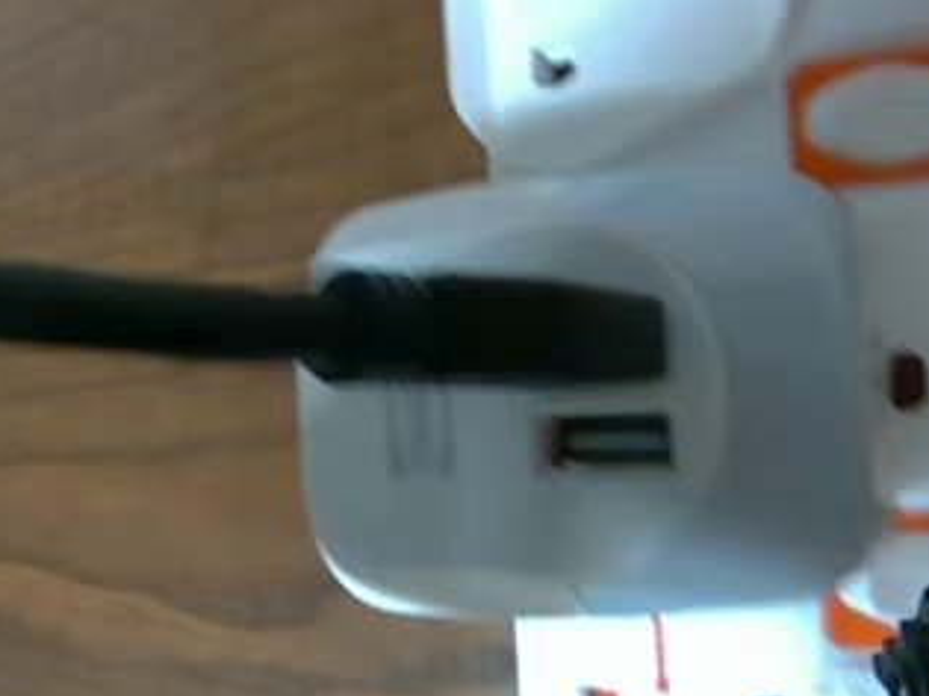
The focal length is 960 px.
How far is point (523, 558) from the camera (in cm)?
9.9
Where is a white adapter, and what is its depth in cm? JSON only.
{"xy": [662, 493], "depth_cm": 9.0}
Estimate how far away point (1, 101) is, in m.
0.26
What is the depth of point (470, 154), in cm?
17.0
